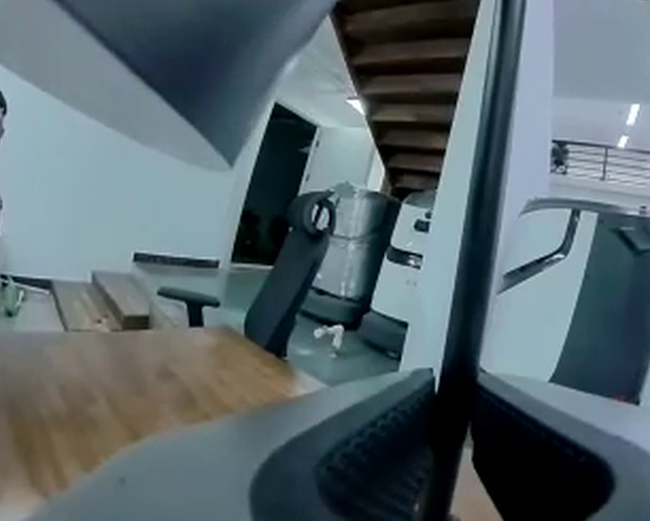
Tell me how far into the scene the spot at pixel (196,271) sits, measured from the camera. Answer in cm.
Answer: 356.6 cm.
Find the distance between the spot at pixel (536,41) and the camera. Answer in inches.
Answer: 63.3 in.
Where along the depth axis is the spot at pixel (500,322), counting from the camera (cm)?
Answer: 121.6 cm.
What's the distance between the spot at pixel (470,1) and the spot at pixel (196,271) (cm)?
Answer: 347.2 cm.
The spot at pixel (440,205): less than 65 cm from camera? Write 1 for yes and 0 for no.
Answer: 0
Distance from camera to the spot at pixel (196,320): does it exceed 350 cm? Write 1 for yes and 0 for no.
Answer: 0
